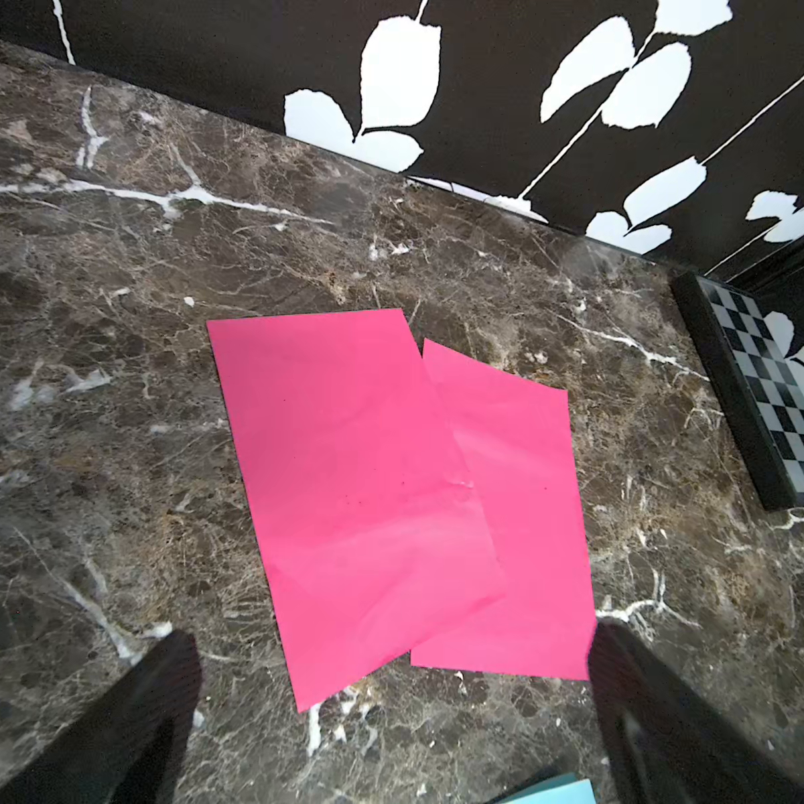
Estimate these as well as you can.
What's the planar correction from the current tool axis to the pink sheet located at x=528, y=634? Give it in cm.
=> Right: 9.1 cm; down: 17.8 cm
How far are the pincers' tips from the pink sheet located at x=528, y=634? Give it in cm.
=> Approx. 24.0 cm
